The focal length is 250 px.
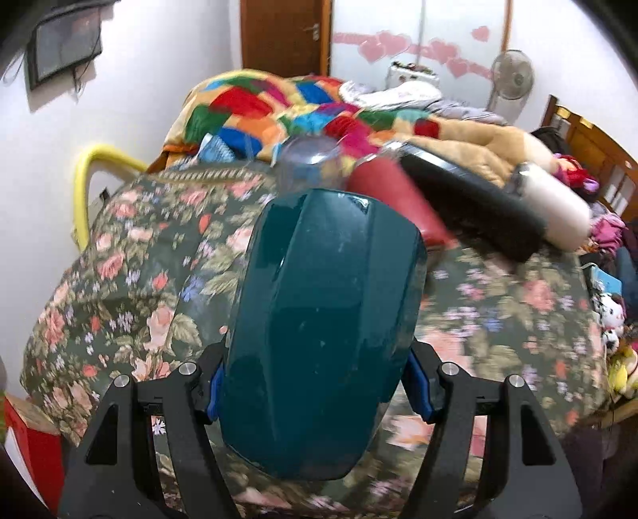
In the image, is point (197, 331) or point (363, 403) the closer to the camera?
point (363, 403)

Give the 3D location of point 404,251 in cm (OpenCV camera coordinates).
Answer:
(2.6, -0.2, 7.1)

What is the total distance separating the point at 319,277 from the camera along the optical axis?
2.63 inches

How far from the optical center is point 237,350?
0.233 ft

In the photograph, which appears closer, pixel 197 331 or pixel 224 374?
pixel 224 374

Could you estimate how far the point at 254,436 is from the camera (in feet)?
0.208

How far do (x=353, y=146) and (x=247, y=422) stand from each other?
0.516 metres

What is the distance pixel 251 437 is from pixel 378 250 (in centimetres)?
7.4

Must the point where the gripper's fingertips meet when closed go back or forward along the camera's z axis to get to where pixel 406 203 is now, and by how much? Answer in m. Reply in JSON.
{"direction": "forward", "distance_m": 0.053}

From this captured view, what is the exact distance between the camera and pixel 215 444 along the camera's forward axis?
12.2 cm

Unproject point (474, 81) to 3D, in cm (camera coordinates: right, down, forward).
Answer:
(133.1, -150.7, 137.0)

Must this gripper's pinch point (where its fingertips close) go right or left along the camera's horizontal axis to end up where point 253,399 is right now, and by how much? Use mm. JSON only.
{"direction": "left", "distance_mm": 20}

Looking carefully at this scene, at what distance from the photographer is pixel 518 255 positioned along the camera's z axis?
20.1cm

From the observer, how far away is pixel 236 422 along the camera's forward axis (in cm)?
6.6

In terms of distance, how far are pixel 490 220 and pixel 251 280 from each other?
23.9 cm

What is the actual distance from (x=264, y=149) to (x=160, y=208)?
25.2cm

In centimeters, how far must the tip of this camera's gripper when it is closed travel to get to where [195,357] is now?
11.0

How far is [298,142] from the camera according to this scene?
0.200 metres

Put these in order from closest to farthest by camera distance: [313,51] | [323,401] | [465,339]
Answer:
[323,401]
[465,339]
[313,51]

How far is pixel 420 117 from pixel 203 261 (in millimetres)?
716

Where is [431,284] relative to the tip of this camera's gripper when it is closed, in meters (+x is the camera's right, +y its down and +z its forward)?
(0.100, -0.010, 0.073)

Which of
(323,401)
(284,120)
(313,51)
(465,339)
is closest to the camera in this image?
(323,401)

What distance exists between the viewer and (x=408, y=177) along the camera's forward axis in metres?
0.239

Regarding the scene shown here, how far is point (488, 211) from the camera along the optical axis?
0.664 ft

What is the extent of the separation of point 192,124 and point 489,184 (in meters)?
0.699

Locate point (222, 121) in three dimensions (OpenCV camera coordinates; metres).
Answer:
(-0.239, -0.335, 0.504)

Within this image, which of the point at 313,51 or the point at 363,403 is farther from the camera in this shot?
the point at 313,51
